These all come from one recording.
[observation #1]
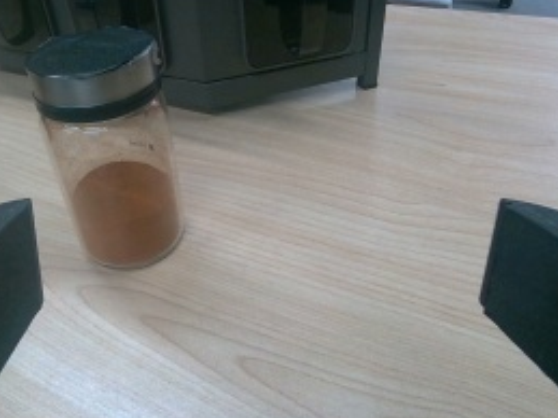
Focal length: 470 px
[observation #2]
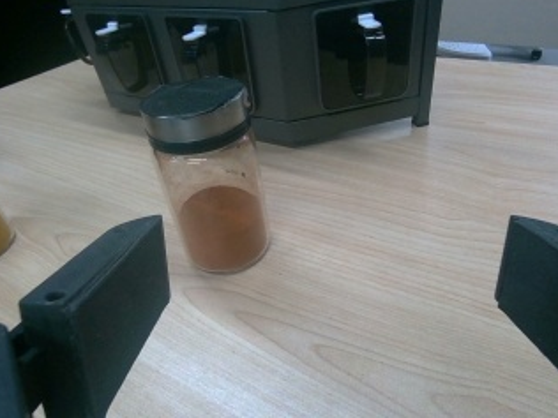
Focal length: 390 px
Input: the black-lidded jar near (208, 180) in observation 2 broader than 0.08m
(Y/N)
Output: N.
